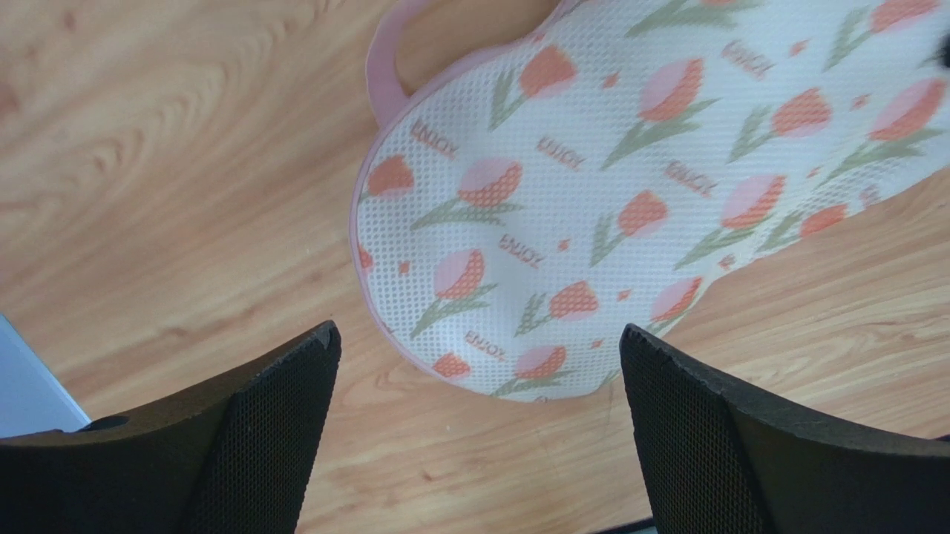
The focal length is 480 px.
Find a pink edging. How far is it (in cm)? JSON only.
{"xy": [486, 54], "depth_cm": 21.7}
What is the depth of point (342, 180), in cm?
28.0
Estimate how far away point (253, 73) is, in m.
0.266
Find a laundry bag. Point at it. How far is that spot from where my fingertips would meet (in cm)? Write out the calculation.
Where the fingertips would meet: at (479, 333), depth ≈ 14.9 cm
Laundry bag: at (638, 145), depth ≈ 21.5 cm
Forward = object depth − fingertip depth = 21.5 − 14.9 = 6.6 cm
Right of the fingertips ≈ 7.1 cm
Down from the fingertips ≈ -7.6 cm
Straight-line distance = √(forward² + right² + down²) = √(6.6² + 7.1² + (-7.6)²) = 12.3 cm
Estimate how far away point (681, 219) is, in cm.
22.3
